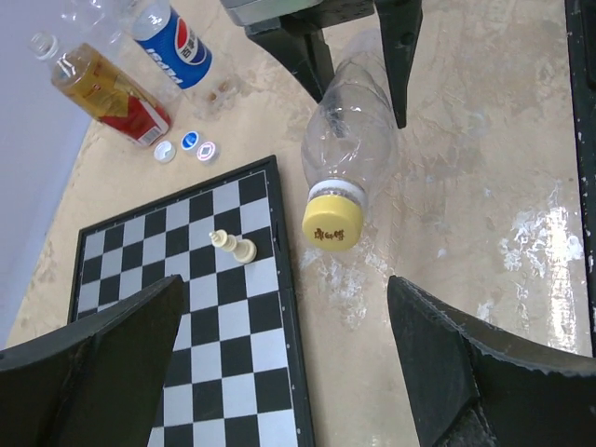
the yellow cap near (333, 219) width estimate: 1.1 in
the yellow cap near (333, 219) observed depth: 6.8 in
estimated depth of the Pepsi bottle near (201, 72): 17.4 in
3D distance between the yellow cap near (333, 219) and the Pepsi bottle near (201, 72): 14.1 in
